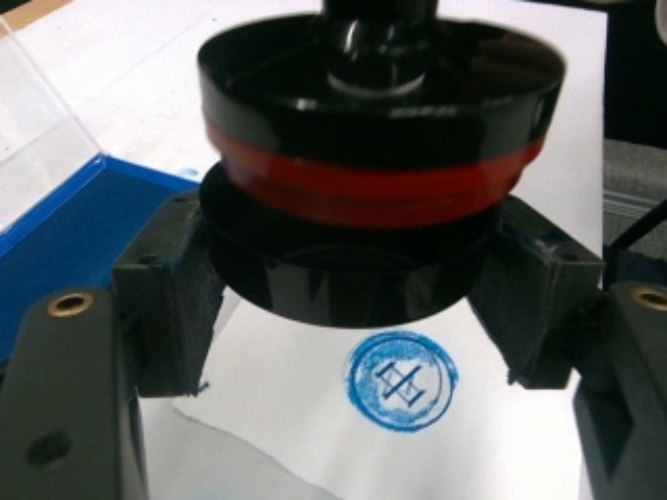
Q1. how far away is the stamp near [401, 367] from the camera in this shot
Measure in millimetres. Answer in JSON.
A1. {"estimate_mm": 185}

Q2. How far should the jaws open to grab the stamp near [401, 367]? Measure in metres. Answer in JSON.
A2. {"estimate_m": 0.041}

